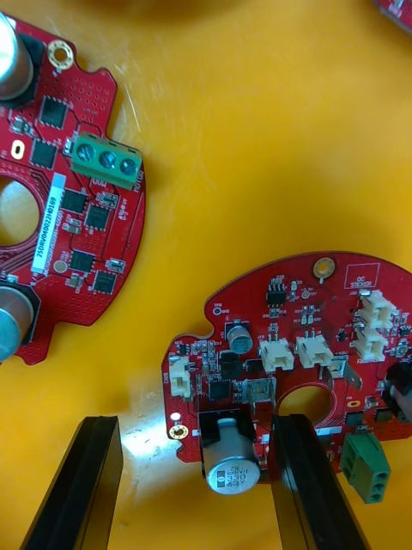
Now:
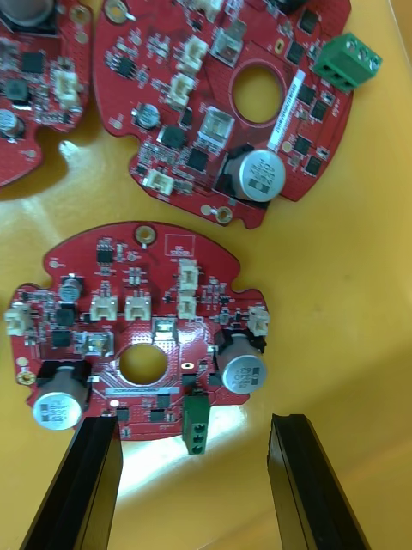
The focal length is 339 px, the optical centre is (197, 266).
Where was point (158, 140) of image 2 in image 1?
out of view
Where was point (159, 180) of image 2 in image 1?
out of view
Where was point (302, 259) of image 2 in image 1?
out of view
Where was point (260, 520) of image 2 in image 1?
out of view
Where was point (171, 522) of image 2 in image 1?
hidden
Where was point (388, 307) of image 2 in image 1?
out of view
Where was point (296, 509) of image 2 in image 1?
on the gripper
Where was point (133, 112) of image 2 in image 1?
out of view
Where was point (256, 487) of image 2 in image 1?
out of view
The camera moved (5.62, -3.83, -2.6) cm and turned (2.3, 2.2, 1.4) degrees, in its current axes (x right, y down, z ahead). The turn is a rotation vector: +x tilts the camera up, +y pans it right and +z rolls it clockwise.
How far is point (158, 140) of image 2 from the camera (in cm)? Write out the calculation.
In image 1: out of view, so can't triangulate
Depth by eye ≈ 10.8 cm
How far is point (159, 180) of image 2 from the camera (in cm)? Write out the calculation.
In image 1: out of view, so can't triangulate
Depth by eye ≈ 10.8 cm
